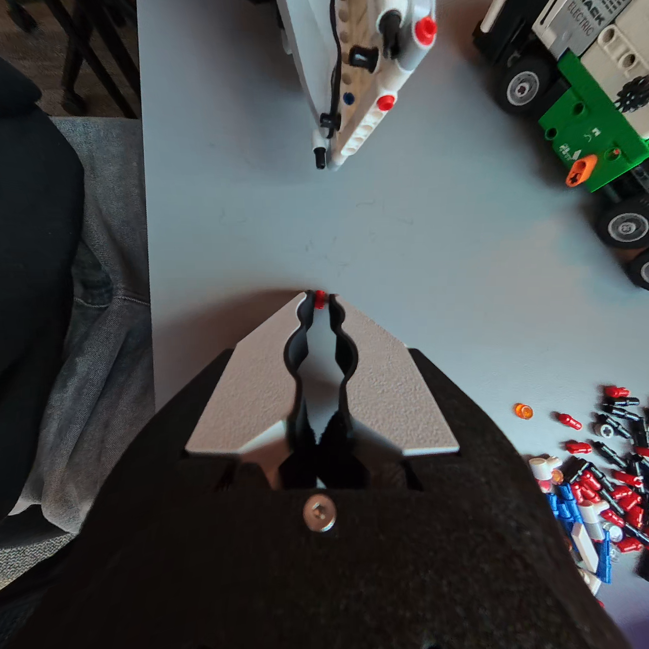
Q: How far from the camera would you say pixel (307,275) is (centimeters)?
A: Maybe 15.7 cm.
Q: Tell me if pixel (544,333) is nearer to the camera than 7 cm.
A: No.
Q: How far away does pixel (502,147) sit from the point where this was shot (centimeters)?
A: Roughly 18.3 cm from the viewpoint.
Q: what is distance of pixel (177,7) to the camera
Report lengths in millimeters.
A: That's 179 mm.
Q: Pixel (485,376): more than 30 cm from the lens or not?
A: No.
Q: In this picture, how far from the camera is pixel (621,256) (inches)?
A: That's 6.9 in.
